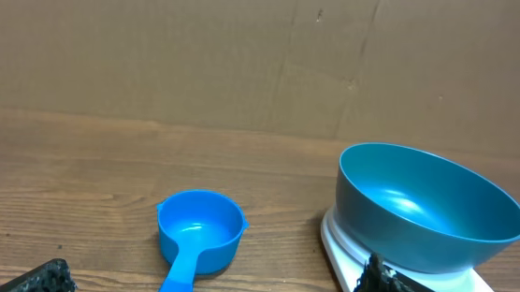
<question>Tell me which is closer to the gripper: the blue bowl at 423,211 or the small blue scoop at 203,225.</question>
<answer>Closer one's the small blue scoop.</answer>
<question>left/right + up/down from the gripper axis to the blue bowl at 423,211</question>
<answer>The sideways and vertical offset from the gripper's axis to the blue bowl at 423,211 is 24.2 centimeters right and 13.2 centimeters down.</answer>
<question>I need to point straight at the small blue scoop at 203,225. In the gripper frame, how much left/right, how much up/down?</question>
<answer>The gripper should go 2.1 centimeters left and 13.8 centimeters down.</answer>
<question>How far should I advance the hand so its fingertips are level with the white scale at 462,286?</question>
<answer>14.6 centimeters more.</answer>
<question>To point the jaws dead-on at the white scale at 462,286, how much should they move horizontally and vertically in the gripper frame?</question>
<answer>23.9 centimeters right and 16.4 centimeters down.</answer>
